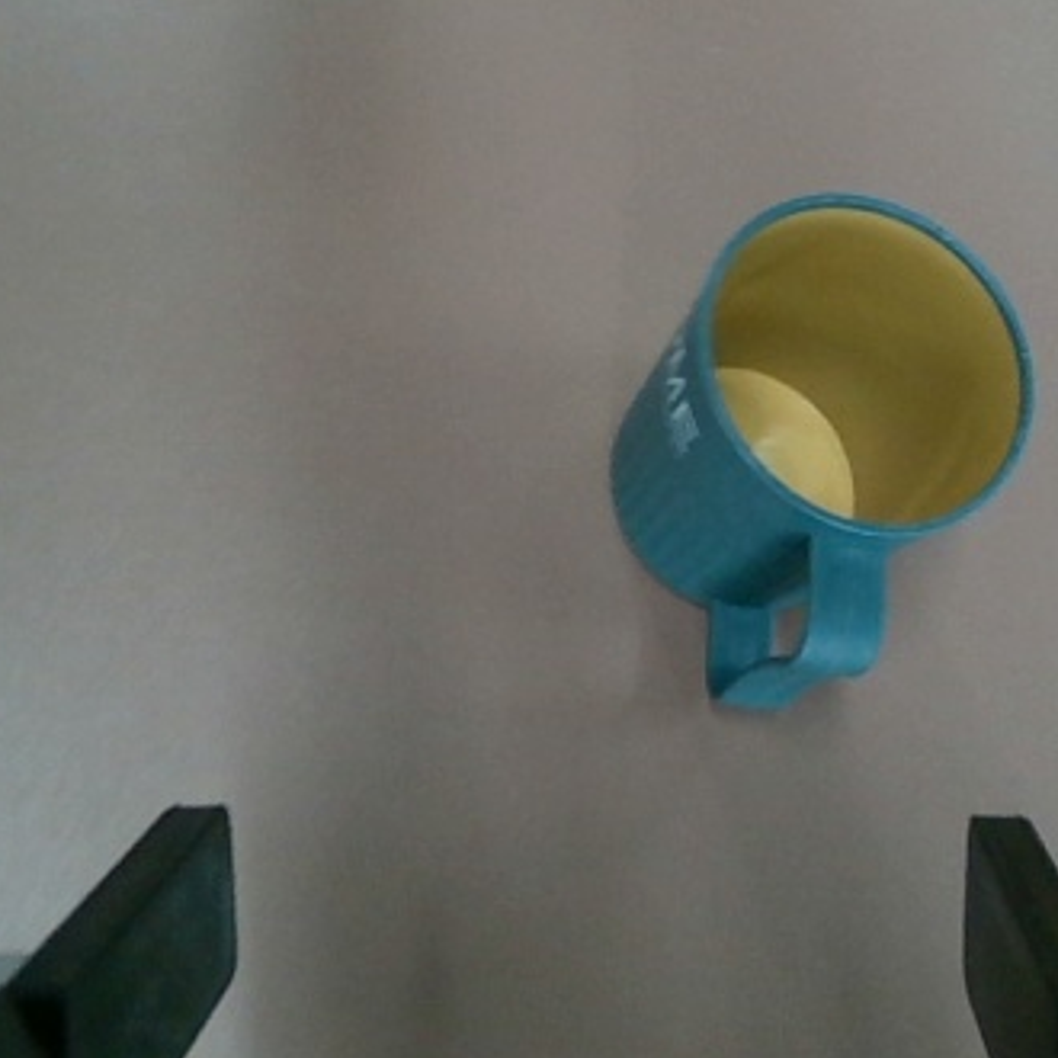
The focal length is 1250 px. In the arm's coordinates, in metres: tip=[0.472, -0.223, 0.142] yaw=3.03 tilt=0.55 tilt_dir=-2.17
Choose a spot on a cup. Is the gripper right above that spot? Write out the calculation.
Cup: pixel (835, 408)
Going straight down, the gripper lands at: (475, 859)
Error right in the picture ≈ 0.094 m
Error up in the picture ≈ 0.117 m
Picture right, in the arm's axes = (cos(yaw), sin(yaw)) = (cos(3.03), sin(3.03)) = (-0.994, 0.111)
Picture up, in the arm's axes = (-sin(yaw), cos(yaw)) = (-0.111, -0.994)
Move = error right · picture right + error up · picture up = 0.094 · (-0.994, 0.111) + 0.117 · (-0.111, -0.994) = (-0.106, -0.106) m
New position = tip + move = (0.472, -0.223) + (-0.106, -0.106) = (0.366, -0.329) m
Length of the move = √((-0.106)² + (-0.106)²) = 0.150 m
Lined up (within 0.02 m)? 0.150 ≥ 0.02, so no
